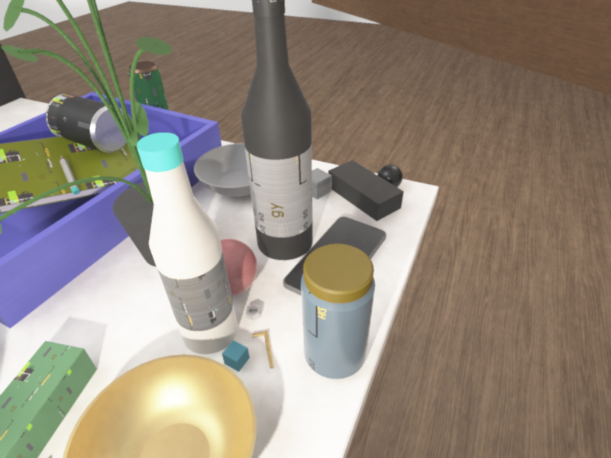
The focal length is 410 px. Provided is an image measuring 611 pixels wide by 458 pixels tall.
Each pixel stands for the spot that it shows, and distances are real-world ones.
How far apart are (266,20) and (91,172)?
39.3 cm

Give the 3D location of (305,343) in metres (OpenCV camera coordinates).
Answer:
(0.000, 0.110, 0.397)

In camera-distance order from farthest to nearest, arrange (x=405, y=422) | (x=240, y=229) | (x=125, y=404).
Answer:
(x=405, y=422), (x=240, y=229), (x=125, y=404)

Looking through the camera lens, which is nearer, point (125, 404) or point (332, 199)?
point (125, 404)

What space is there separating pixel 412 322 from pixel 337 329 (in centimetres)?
122.9

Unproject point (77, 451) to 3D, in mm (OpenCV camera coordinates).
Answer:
(-179, 175, 326)

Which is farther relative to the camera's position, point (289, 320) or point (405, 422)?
point (405, 422)

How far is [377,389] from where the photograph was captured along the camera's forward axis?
130.5cm

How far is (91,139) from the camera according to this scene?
625mm

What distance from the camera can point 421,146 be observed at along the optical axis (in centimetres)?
247.1

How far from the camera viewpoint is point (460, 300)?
5.160 feet

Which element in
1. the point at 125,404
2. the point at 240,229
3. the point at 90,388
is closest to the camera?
the point at 125,404

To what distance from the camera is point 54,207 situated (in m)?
0.63

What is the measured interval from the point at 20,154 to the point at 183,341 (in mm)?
417

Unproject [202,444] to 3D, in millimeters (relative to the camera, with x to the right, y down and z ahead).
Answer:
(-89, 188, 360)

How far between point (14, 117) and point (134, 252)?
582 millimetres

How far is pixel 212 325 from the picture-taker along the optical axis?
40.8 centimetres

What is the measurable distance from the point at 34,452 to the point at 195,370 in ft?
0.48

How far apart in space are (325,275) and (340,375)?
4.69 inches

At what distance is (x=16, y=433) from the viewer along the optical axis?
33.7 centimetres

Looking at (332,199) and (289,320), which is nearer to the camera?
(289,320)

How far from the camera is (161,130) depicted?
2.450 feet

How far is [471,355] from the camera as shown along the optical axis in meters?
1.39
